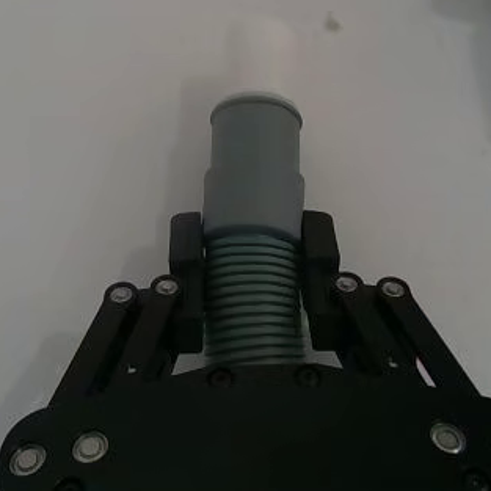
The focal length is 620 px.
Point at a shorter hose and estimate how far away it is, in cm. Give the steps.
Location: (254, 160)
Endpoints: (204, 228), (300, 228)
Apparent size = 300 - 204 = 96 px
Physical size: about 2.4 cm
Depth = focal length * physical size / apparent size = 620 * 2.4 / 96 = 15.5 cm
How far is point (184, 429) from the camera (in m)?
0.103
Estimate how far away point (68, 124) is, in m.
0.181
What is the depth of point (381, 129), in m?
0.187
